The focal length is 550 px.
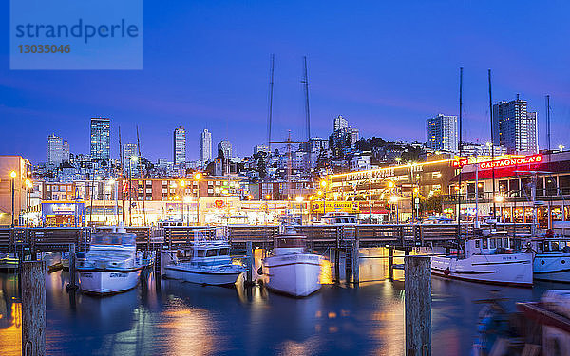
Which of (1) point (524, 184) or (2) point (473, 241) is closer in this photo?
(2) point (473, 241)

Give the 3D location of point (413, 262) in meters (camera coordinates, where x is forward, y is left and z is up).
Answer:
(13.62, -3.19, -2.09)

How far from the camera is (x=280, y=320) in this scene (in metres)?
26.8

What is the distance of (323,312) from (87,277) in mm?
14715

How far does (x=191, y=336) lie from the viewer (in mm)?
23438

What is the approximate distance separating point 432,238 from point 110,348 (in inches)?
1051

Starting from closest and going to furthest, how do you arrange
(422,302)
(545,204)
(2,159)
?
(422,302)
(545,204)
(2,159)

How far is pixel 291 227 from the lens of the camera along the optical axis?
3925 centimetres

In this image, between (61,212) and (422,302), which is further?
(61,212)

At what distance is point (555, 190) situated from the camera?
64812 mm

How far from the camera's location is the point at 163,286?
37.8m

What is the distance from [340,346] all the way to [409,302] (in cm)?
870

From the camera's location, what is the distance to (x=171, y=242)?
3834cm

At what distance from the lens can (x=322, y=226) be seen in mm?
38656

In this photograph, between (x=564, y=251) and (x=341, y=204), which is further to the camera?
(x=341, y=204)

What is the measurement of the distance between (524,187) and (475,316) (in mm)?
47881

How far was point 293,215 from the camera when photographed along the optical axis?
77938 mm

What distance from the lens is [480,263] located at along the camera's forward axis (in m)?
38.0

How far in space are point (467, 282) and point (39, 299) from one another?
3169cm

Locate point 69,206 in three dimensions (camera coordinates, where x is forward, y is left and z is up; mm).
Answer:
(78625, 30742, -4072)

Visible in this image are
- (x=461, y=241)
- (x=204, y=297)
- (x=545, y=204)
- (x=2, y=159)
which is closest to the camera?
(x=204, y=297)

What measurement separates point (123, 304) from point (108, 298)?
230 centimetres

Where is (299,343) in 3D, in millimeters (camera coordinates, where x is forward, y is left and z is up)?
(22531, -603, -6768)
